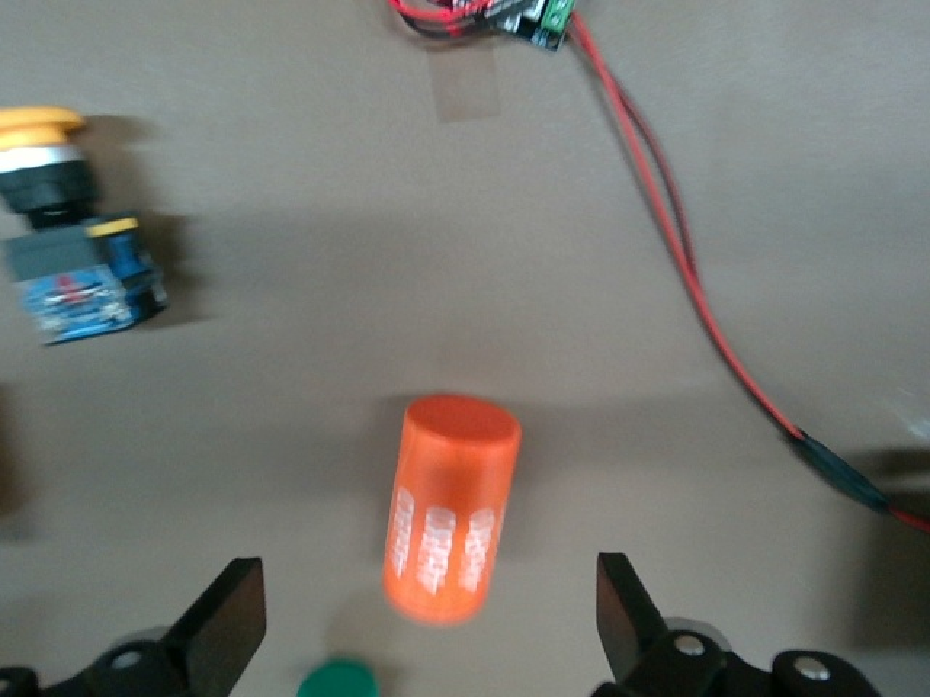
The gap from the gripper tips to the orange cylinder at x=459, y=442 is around 5 centimeters.
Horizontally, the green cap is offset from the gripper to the left.
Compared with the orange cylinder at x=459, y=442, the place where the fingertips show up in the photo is lower.
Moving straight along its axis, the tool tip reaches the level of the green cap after 10 centimeters.
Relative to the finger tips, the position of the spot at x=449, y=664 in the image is lower.
